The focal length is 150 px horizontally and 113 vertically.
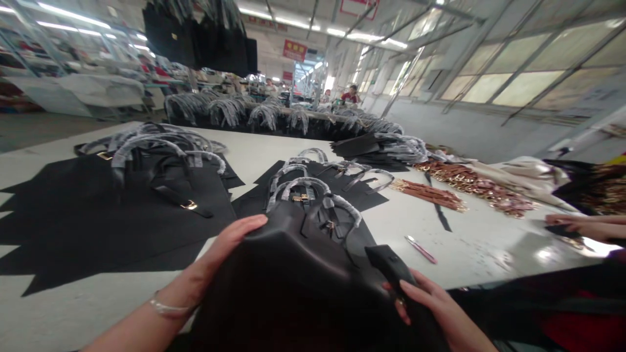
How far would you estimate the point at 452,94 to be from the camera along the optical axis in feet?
10.022

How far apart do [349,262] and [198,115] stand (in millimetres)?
1597

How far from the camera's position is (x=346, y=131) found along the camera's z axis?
6.119ft

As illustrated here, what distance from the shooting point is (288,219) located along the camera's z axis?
27.3cm

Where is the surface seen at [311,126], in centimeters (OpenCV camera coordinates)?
(-3.9, -84.3, 188.3)

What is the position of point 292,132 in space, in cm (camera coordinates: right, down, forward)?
(-22.6, -61.0, 154.5)

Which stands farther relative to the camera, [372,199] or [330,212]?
[372,199]

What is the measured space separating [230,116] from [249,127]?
0.163 metres

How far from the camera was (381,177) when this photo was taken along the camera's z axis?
32.61 inches

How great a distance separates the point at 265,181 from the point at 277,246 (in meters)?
0.464

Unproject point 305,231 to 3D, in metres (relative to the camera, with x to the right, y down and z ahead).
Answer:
(-0.017, 0.129, 0.278)

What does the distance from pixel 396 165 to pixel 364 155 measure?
0.772ft

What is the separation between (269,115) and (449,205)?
1428mm

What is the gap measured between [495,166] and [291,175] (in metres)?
1.400

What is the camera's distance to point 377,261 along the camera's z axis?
0.319 metres

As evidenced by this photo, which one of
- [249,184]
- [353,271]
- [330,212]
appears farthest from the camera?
[249,184]

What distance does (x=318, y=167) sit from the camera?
774 mm

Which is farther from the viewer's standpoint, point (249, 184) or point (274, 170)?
point (274, 170)

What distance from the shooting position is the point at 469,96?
9.188ft

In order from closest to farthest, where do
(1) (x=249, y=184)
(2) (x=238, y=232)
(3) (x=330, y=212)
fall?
(2) (x=238, y=232), (3) (x=330, y=212), (1) (x=249, y=184)

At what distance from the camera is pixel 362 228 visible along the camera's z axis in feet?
1.595

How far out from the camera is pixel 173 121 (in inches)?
47.19

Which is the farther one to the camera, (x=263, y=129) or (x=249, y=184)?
(x=263, y=129)
